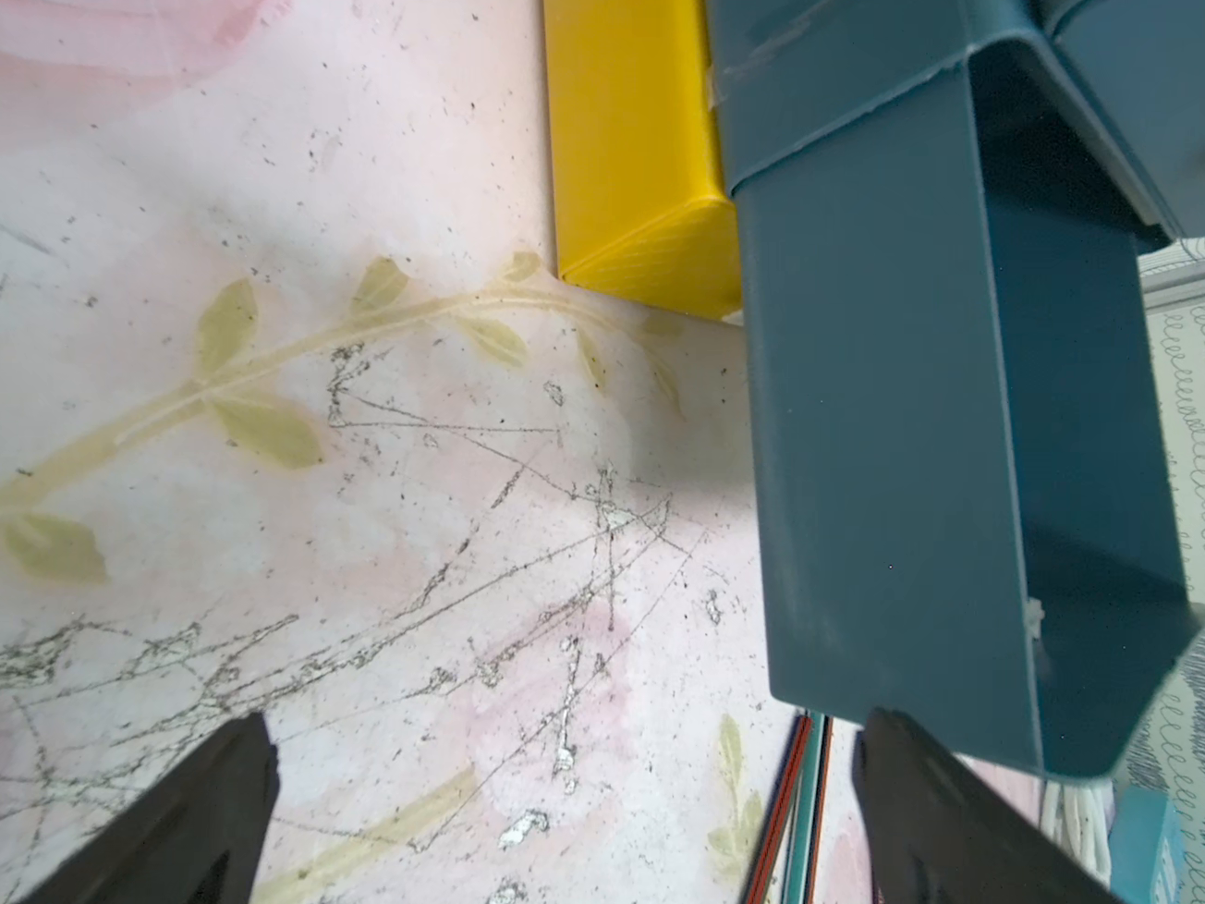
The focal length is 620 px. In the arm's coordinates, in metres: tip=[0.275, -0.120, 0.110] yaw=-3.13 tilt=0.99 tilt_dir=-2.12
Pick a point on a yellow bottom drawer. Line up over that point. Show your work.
Yellow bottom drawer: at (634, 99)
Spot straight below the gripper: (344, 698)
Gap right in the picture ≈ 0.055 m
Gap up in the picture ≈ 0.168 m
Picture right, in the arm's axes = (cos(yaw), sin(yaw)) = (cos(-3.13), sin(-3.13)) = (-1.000, -0.012)
Picture up, in the arm's axes = (-sin(yaw), cos(yaw)) = (0.012, -1.000)
Move = gap right × picture right + gap up × picture up = 0.055 × (-1.000, -0.012) + 0.168 × (0.012, -1.000) = (-0.053, -0.169) m
New position = tip + move = (0.275, -0.120) + (-0.053, -0.169) = (0.222, -0.289) m
Distance to move = √((-0.053)² + (-0.169)²) = 0.177 m
Lined up to begin with (within 0.02 m)? 0.177 ≥ 0.02, so no
